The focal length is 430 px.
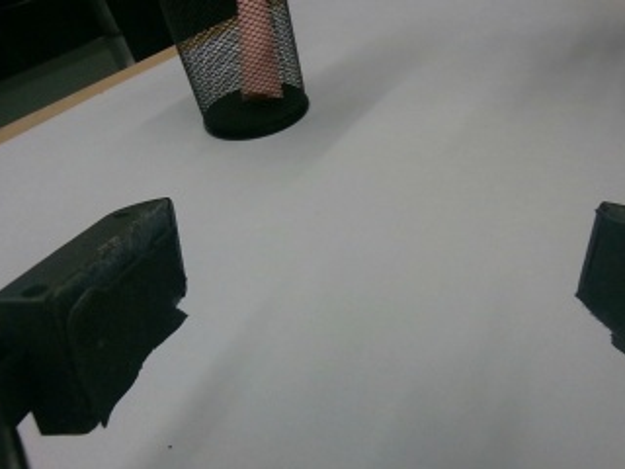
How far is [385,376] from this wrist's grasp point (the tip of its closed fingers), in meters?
0.068

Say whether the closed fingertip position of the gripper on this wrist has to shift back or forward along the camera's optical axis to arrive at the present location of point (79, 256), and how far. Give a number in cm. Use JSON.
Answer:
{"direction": "back", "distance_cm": 3.9}

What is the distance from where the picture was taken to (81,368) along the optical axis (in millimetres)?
66

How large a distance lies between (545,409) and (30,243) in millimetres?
281

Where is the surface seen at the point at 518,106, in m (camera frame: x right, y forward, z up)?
(0.145, 0.284, 0.090)

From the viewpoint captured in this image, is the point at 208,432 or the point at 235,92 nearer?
the point at 208,432

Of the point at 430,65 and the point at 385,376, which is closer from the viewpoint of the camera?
the point at 385,376

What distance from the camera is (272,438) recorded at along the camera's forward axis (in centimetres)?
14.7

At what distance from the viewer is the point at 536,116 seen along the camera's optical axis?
270mm

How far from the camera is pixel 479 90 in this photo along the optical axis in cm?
31.2

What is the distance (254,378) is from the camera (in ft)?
0.546

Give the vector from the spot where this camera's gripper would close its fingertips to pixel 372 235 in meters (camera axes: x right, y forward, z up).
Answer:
(0.010, 0.104, 0.001)

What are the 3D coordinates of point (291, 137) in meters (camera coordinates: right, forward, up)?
(-0.014, 0.305, 0.069)

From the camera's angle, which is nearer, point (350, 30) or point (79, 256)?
point (79, 256)

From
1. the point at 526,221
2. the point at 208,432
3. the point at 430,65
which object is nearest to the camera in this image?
the point at 208,432

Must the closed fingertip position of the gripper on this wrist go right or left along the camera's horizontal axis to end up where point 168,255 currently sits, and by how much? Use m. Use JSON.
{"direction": "left", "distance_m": 0.049}

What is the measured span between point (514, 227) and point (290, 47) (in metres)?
0.199

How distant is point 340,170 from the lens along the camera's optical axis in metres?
0.262

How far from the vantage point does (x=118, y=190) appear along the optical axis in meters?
0.292

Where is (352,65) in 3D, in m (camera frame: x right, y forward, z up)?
(0.038, 0.388, 0.156)

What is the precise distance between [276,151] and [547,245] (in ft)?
0.595

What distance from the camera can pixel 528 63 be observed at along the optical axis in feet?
1.090

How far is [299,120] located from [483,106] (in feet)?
0.443

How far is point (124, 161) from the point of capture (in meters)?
0.323

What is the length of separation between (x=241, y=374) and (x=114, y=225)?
104 mm

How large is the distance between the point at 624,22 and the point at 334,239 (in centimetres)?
37.7

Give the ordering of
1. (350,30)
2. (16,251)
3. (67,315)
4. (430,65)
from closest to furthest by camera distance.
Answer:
(67,315) < (16,251) < (430,65) < (350,30)
